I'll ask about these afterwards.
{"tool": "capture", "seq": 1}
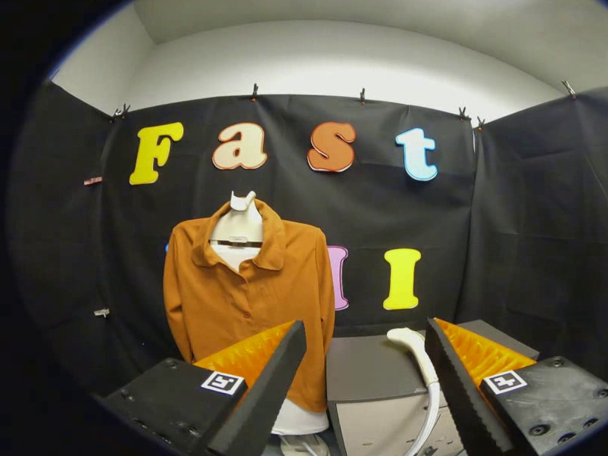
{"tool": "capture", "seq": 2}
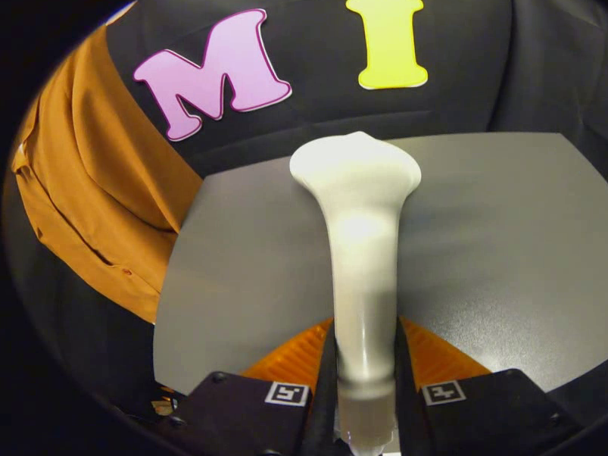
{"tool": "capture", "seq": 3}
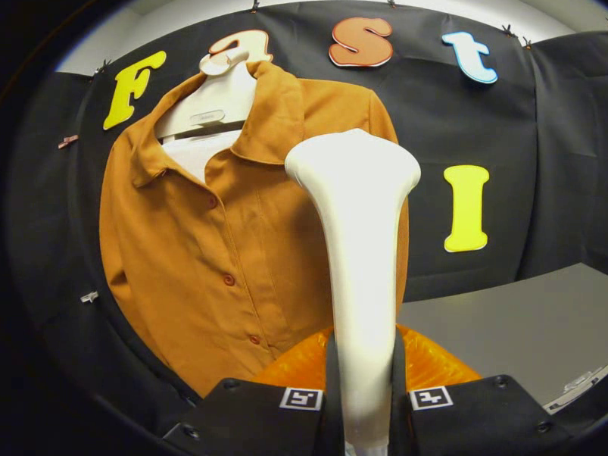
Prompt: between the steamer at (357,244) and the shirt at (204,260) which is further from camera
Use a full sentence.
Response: Comparing the steamer at (357,244) with the shirt at (204,260), the object at greater depth is the shirt.

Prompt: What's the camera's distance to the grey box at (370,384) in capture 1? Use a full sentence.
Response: Relative to the camera, the grey box at (370,384) in capture 1 sits at a depth of 41.2 cm.

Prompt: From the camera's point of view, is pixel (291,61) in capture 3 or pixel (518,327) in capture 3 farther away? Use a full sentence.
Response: Given pixel (518,327) in capture 3 and pixel (291,61) in capture 3, the farther one from the lens is pixel (291,61) in capture 3.

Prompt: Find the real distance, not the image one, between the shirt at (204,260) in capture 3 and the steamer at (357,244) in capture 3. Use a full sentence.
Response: As the crow flies, the shirt at (204,260) in capture 3 to the steamer at (357,244) in capture 3 is 21.1 cm.

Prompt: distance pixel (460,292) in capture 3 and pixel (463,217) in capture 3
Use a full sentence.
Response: The vector from pixel (460,292) in capture 3 to pixel (463,217) in capture 3 has a length of 31.4 cm.

